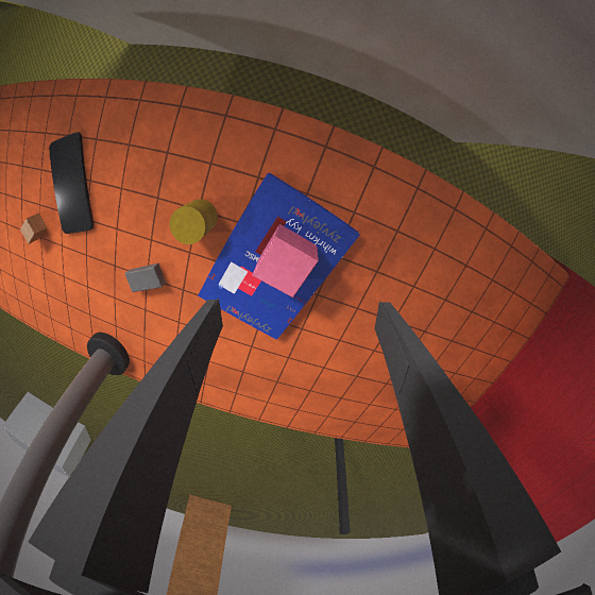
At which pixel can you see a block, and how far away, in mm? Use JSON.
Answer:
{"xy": [286, 260], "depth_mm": 277}

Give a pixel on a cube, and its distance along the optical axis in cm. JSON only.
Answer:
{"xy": [33, 227], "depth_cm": 29.2}

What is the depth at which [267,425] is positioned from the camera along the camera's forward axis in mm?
1697

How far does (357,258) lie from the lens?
1.117 ft

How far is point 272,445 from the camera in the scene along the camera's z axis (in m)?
1.827

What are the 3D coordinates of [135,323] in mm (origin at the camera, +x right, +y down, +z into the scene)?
(-262, 42, 403)

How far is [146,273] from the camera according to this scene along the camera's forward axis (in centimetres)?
34.1

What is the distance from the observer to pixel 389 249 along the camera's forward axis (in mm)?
332

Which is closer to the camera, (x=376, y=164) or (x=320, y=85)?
(x=376, y=164)

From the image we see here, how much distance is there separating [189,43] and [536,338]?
129.9 cm

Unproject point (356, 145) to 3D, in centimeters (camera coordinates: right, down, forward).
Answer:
(6.5, -16.7, 27.3)

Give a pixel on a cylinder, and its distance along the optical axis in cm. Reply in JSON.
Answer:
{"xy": [192, 221], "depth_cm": 27.8}

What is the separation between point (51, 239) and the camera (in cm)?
33.1

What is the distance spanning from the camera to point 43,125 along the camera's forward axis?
23.9 cm

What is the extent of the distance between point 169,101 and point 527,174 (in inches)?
53.82

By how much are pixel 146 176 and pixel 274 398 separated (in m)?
0.402

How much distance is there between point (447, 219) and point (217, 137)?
0.957ft

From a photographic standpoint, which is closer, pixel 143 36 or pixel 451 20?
pixel 451 20

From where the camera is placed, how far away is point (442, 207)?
0.989ft

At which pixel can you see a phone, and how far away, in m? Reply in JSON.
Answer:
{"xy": [70, 184], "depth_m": 0.282}

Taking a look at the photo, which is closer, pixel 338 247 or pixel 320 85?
pixel 338 247

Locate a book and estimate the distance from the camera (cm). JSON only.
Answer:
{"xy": [253, 240], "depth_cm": 31.8}
